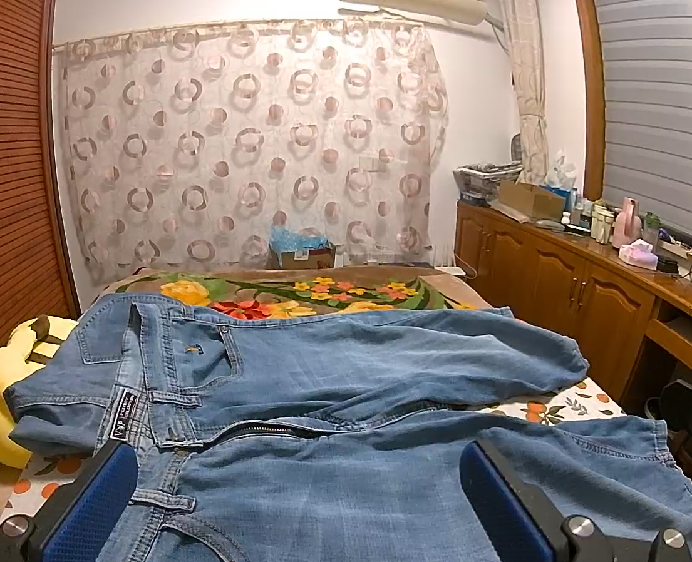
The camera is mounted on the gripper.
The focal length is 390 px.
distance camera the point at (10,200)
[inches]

approximately 29.5 inches

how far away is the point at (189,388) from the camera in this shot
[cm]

approximately 35.8 centimeters

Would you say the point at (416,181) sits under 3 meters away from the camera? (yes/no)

yes

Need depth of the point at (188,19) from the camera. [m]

approximately 1.663 meters

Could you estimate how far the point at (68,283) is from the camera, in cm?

approximately 109.5 centimeters

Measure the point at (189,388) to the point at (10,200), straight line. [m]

approximately 0.919 meters

